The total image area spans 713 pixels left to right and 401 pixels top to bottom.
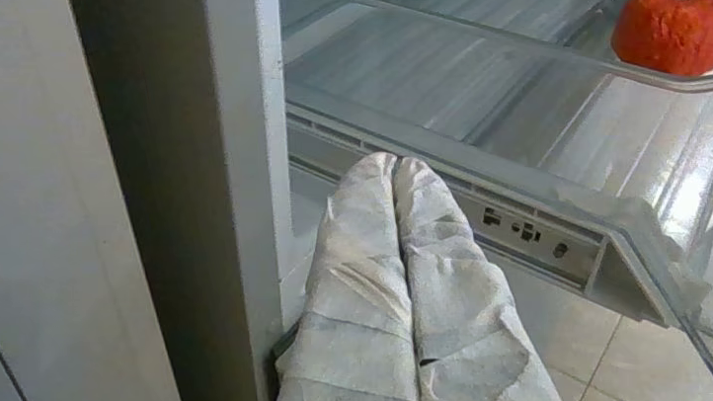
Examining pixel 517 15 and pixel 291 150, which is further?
pixel 517 15

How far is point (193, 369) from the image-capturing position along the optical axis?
0.38 m

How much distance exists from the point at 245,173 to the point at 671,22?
33.8cm

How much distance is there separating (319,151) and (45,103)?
0.18m

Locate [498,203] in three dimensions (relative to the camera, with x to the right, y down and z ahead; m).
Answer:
(0.065, 0.001, 0.315)

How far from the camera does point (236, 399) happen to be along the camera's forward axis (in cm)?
38.6

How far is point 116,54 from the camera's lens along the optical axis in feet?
0.88

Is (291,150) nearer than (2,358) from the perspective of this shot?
No

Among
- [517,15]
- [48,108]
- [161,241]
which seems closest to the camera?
[48,108]

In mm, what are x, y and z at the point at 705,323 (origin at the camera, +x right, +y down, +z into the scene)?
(159, 57, 309)

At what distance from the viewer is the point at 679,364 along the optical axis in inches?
49.53

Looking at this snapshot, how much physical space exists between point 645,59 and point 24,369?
44.0 cm

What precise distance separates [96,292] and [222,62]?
10.3cm

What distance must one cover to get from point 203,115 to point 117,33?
47 mm

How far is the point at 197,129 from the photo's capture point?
0.28 m

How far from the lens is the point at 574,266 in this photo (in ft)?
1.02

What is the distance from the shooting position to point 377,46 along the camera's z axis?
0.45 meters

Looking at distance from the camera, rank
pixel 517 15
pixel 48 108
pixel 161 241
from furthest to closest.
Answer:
pixel 517 15 → pixel 161 241 → pixel 48 108

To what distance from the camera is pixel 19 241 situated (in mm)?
210

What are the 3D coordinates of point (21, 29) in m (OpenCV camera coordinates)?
(-0.098, -0.050, 0.188)

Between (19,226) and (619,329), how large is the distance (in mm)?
1286

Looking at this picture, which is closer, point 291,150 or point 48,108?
point 48,108

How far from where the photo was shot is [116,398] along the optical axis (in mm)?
287
